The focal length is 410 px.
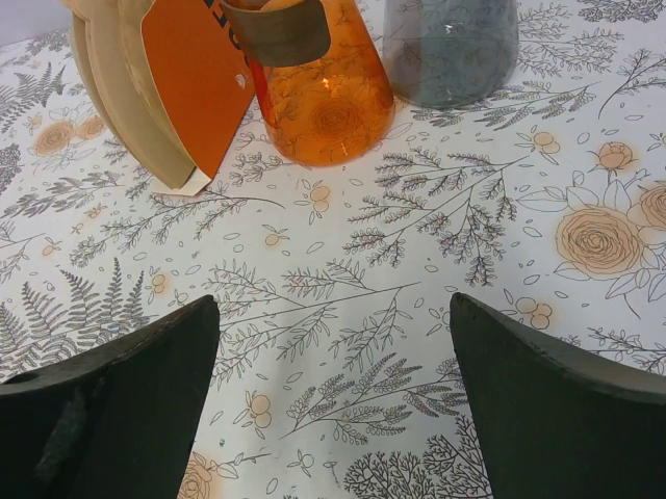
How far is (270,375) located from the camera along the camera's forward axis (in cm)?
21.3

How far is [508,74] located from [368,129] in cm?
10.0

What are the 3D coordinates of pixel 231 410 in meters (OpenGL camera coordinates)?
(-0.054, -0.081, -0.209)

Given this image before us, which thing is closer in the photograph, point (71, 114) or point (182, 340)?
point (182, 340)

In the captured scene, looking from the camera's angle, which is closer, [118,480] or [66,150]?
[118,480]

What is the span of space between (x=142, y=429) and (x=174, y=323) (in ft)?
0.096

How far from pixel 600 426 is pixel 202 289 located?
222 mm

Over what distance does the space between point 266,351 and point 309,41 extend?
16.1 cm

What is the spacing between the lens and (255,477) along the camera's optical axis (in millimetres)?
191

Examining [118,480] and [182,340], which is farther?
[182,340]

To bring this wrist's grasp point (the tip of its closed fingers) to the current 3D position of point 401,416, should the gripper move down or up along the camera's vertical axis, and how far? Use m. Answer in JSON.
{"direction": "down", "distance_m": 0.056}

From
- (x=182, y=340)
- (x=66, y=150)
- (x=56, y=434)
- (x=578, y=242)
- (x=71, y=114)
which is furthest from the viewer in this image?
(x=71, y=114)

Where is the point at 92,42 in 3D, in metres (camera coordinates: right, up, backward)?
(-0.154, 0.134, -0.254)

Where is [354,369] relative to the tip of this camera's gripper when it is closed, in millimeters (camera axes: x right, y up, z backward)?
(10, -39, -55)

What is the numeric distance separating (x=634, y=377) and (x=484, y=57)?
224mm

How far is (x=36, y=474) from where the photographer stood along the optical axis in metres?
0.063

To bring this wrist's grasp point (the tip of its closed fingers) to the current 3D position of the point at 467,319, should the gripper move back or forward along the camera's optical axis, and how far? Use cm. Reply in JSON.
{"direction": "back", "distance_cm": 1.9}

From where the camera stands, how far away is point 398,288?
219 mm

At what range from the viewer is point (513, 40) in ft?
0.819

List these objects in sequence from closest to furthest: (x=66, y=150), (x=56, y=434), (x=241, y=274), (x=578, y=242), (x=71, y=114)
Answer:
(x=56, y=434) < (x=578, y=242) < (x=241, y=274) < (x=66, y=150) < (x=71, y=114)

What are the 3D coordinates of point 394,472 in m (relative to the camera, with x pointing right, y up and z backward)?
(0.026, -0.097, -0.179)

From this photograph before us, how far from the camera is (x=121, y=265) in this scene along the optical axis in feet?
0.894

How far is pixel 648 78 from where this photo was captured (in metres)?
0.244

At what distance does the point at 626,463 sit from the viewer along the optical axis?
0.060 m

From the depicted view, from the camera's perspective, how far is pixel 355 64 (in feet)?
0.754

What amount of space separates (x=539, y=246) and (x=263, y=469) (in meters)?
0.177

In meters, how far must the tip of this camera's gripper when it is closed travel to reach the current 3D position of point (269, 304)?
0.092
